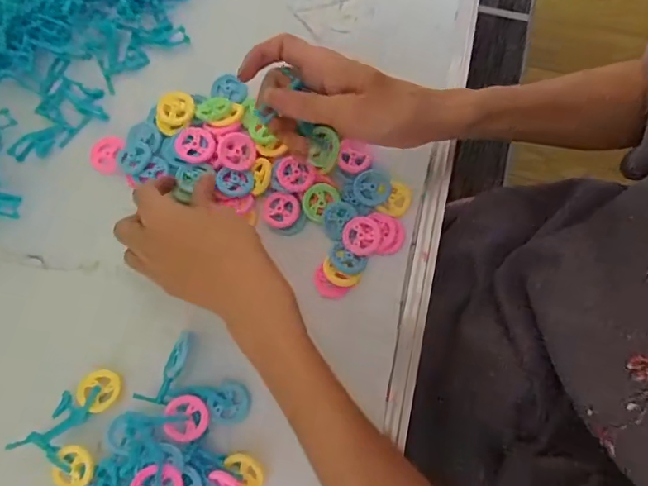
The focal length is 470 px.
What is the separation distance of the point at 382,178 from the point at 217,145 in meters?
0.13

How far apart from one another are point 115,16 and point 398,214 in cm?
30.1

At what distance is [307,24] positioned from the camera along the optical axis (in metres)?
0.42

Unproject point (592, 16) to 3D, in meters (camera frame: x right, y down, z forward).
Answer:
(0.578, -0.488, 0.980)

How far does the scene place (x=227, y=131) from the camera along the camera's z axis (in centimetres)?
37.6

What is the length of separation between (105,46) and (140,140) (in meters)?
0.10

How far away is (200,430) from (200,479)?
0.101 ft

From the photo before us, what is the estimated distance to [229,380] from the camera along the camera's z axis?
34.8 centimetres

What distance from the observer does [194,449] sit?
321 millimetres

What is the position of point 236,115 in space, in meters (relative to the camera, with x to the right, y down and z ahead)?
(-0.071, -0.105, 0.386)

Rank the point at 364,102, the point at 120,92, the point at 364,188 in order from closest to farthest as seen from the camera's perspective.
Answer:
the point at 364,102 < the point at 364,188 < the point at 120,92

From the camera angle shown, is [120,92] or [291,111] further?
[120,92]

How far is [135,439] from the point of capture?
12.42 inches

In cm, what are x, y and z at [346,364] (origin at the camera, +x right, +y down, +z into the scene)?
(2.4, 12.7, 48.6)

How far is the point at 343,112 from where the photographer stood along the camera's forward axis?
0.30 m

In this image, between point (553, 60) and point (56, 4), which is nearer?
point (56, 4)

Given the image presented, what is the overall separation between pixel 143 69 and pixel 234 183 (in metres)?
0.15

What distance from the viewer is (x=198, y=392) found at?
338 millimetres

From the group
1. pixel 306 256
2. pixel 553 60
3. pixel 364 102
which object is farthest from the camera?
pixel 553 60

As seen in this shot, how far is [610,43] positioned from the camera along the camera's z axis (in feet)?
3.22

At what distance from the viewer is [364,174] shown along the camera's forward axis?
1.223 ft

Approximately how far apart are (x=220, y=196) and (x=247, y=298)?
0.337ft

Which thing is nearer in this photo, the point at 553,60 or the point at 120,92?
the point at 120,92
